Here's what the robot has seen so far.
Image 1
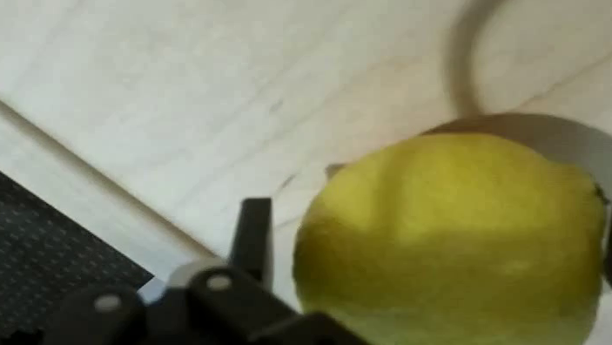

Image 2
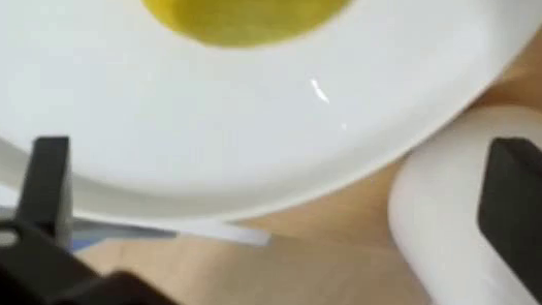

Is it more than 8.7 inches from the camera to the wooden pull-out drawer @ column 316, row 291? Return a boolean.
True
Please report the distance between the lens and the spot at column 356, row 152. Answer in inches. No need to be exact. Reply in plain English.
The spot at column 356, row 152 is at a depth of 12 inches.
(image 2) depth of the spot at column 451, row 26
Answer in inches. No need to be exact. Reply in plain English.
The distance between the lens and the spot at column 451, row 26 is 11 inches.
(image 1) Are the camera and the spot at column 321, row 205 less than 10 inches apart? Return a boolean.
True
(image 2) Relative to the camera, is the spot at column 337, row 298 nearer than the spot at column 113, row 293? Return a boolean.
False
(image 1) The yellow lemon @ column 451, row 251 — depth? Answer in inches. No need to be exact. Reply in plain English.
The yellow lemon @ column 451, row 251 sits 5 inches from the camera.
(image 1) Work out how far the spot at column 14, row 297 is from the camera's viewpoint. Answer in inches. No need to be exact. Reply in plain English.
The camera sees the spot at column 14, row 297 at a depth of 49 inches.
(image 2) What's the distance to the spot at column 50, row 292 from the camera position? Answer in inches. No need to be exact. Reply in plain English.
The estimated depth of the spot at column 50, row 292 from the camera is 4 inches.
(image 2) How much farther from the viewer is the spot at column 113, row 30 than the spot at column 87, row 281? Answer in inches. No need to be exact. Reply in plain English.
The front-to-back separation from the spot at column 87, row 281 back to the spot at column 113, row 30 is 6 inches.
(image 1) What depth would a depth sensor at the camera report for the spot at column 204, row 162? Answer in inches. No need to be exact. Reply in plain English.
From the lens, the spot at column 204, row 162 is about 7 inches away.
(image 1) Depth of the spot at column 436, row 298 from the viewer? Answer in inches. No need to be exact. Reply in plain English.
The camera depth at the spot at column 436, row 298 is 5 inches.
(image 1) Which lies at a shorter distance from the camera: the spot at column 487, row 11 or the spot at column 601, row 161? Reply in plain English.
Of the two, the spot at column 487, row 11 and the spot at column 601, row 161, the one nearest the camera is the spot at column 487, row 11.
